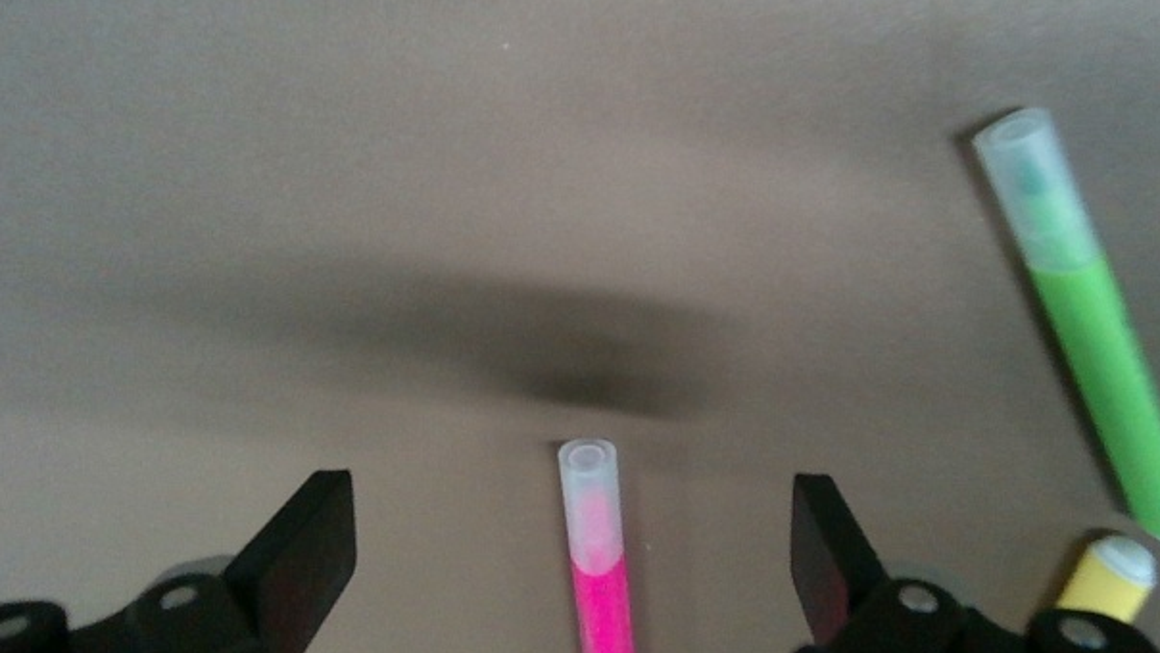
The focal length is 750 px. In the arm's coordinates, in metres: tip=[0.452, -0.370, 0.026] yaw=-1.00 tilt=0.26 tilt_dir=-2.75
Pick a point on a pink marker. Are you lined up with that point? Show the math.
Pink marker: at (586, 459)
Spot straight below the gripper: (587, 422)
Error right in the image ≈ -0.001 m
Error up in the image ≈ -0.010 m
Image right, in the arm's axes = (cos(yaw), sin(yaw)) = (cos(-1.00), sin(-1.00)) = (0.540, -0.841)
Image up, in the arm's axes = (-sin(yaw), cos(yaw)) = (0.841, 0.540)
Move = error right × image right + error up × image up = -0.001 × (0.540, -0.841) + (-0.010) × (0.841, 0.540) = (-0.009, -0.005) m
New position = tip + move = (0.452, -0.370) + (-0.009, -0.005) = (0.443, -0.375) m
Distance to move = √((-0.009)² + (-0.005)²) = 0.010 m
Lined up (within 0.02 m)? 0.010 < 0.02, so yes
